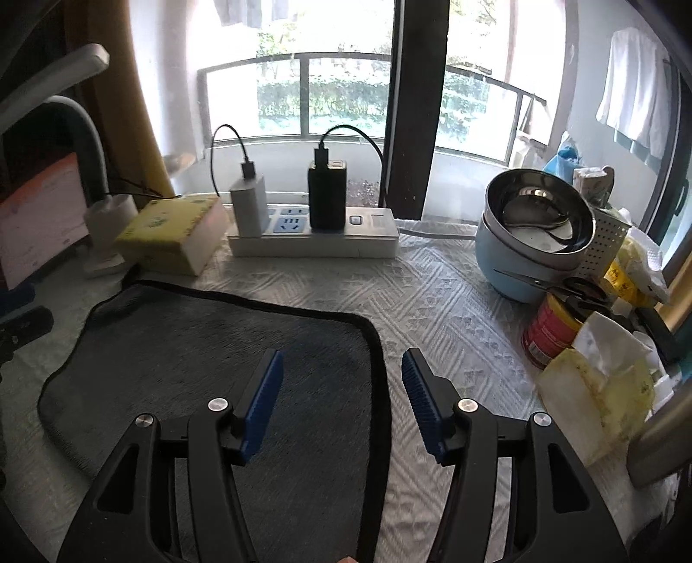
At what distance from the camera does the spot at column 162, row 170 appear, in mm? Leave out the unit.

324

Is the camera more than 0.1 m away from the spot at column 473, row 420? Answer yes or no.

No

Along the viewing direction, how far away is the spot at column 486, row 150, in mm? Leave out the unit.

1568

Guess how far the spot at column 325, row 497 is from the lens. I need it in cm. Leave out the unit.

11.2

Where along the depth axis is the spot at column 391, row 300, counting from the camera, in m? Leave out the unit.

0.241

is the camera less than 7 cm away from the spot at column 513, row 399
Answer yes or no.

No

